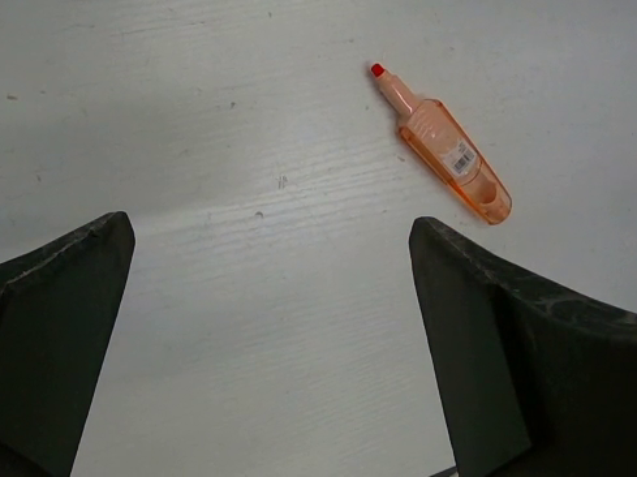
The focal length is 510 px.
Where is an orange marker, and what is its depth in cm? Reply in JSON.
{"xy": [429, 128], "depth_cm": 26.0}
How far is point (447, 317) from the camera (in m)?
0.12
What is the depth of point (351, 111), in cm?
25.9
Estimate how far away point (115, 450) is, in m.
0.25
